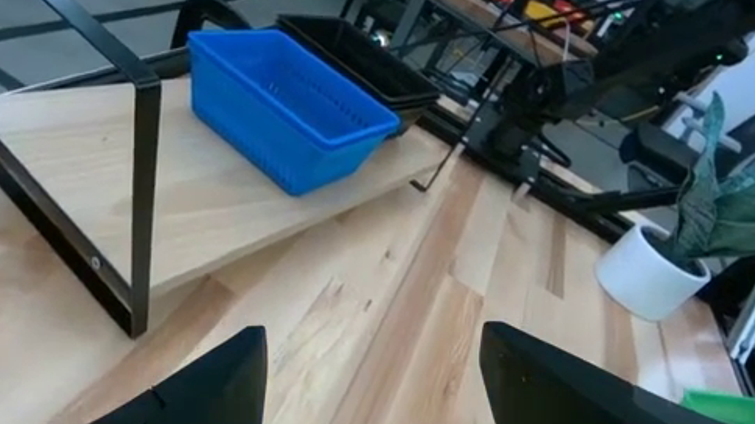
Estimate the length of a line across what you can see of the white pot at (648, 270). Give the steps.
True size ~ 9.9 cm
Edge pixels: (618, 241), (680, 304)
Apparent size = sqrt((680 - 618)**2 + (304 - 241)**2) = 88 px
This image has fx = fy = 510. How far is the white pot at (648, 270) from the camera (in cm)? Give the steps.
Depth = focal length * true size / apparent size = 510 * 9.9 / 88 = 57.4 cm
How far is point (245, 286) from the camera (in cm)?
38.2
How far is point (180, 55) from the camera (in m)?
0.562
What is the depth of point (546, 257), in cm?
61.3
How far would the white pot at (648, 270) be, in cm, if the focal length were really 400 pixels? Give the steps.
Depth = focal length * true size / apparent size = 400 * 9.9 / 88 = 45.0 cm
